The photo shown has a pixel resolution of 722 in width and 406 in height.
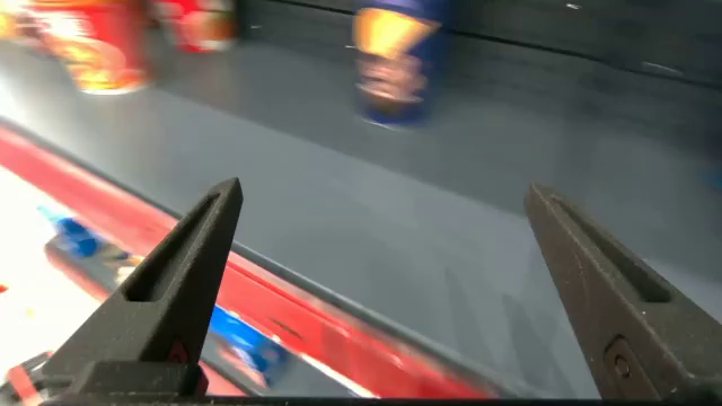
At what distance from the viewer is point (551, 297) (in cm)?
24.1

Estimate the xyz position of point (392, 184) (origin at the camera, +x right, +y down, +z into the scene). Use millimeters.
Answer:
(29, -15, 314)

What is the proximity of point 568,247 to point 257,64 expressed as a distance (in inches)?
17.72

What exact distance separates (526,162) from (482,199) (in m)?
0.070

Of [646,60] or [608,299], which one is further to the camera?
[646,60]

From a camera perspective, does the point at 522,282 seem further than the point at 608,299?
Yes

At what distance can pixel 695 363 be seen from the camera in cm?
6.3

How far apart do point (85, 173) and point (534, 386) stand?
392 millimetres

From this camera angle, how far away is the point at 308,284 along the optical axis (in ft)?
0.824

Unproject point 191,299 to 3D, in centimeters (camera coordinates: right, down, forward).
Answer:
(-3.8, 2.3, 8.5)

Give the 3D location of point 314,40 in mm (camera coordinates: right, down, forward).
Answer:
(-59, -220, 499)

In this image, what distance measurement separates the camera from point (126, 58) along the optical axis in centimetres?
39.5

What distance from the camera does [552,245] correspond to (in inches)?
4.14

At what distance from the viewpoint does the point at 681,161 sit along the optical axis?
338 millimetres

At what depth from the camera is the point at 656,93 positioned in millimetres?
370

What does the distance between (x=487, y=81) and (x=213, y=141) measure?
0.313 meters

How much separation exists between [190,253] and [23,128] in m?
0.426

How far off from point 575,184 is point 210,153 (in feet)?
1.077

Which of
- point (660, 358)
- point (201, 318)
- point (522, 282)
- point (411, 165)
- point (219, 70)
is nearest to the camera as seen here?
point (660, 358)

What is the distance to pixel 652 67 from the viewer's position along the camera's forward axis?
1.177 feet

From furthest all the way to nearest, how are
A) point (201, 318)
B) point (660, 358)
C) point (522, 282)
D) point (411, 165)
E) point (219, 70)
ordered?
point (219, 70)
point (411, 165)
point (522, 282)
point (201, 318)
point (660, 358)

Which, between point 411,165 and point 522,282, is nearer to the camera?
point 522,282

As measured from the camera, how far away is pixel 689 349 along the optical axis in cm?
6.6
